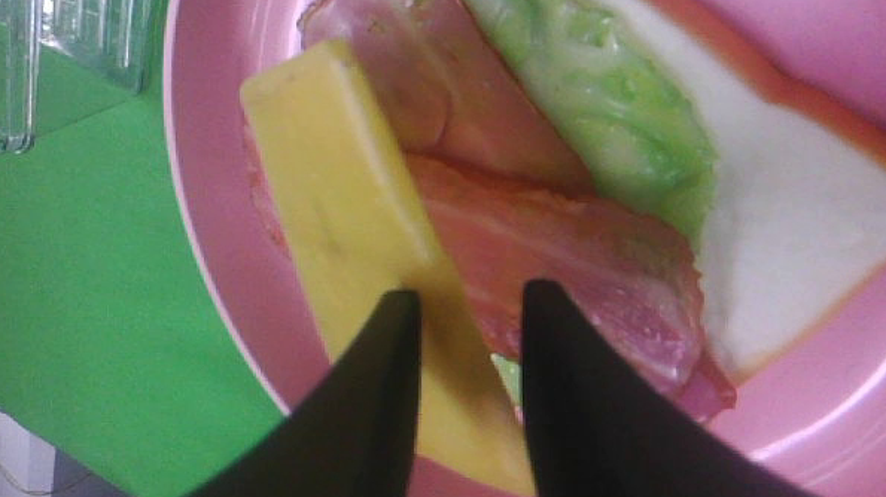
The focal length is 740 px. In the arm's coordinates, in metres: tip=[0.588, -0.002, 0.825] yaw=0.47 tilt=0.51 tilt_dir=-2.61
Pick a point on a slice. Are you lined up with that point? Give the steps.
Slice: at (358, 229)
Where the gripper would land: (459, 341)
Offset right in the image ≈ -0.022 m
Offset up in the image ≈ 0.011 m
Image right, in the arm's axes = (cos(yaw), sin(yaw)) = (cos(0.47), sin(0.47)) = (0.892, 0.453)
Image up, in the arm's axes = (-sin(yaw), cos(yaw)) = (-0.453, 0.892)
Move = offset right × image right + offset up × image up = -0.022 × (0.892, 0.453) + 0.011 × (-0.453, 0.892) = (-0.025, 0.000) m
Target = tip + move = (0.588, -0.002) + (-0.025, 0.000) = (0.563, -0.002) m
Distance to move = √((-0.025)² + 0.000²) = 0.025 m
Lined up (within 0.02 m)? 0.025 ≥ 0.02, so no
